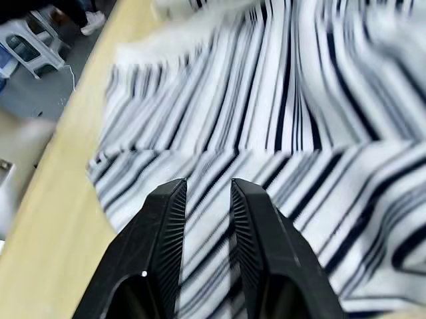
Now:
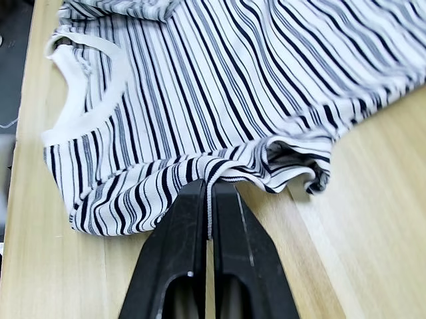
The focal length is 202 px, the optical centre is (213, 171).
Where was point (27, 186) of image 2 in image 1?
[40, 203]
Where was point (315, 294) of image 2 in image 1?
out of view
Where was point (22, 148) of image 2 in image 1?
[55, 144]
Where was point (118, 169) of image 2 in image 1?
moved
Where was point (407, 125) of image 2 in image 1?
out of view
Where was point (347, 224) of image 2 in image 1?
out of view
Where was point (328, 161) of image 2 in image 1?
out of view
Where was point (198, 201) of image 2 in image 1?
on the gripper
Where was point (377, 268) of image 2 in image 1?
out of view
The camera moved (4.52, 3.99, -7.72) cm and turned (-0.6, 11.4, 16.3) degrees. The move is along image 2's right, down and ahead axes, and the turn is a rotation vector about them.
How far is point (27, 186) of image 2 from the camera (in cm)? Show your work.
Same point in image 1: (40, 203)
Lens distortion: small
Without the rotation = (40, 203) rotated by (0.6, -11.4, -16.3) degrees = (-23, 272)
Disparity in y = 272 - 186 = 86 px
Pixels from centre = 272 - 171 = 101 px
Depth = (focal length · move down - pixels from centre · move ahead) / disparity = (202 · 3.99 - 101 · (-7.72)) / 86 = (805.98 - (-779.72)) / 86 = 1585.7 / 86 = 18.4 cm
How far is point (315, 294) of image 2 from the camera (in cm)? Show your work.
Same point in image 1: out of view, so can't triangulate
Estimated depth ≈ 11.3 cm
